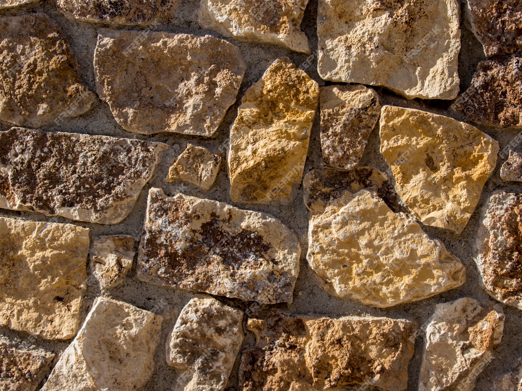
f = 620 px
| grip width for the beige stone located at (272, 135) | 4.5 in |
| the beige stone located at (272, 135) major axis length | 8.5 in |
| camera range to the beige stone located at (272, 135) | 36.0 in |
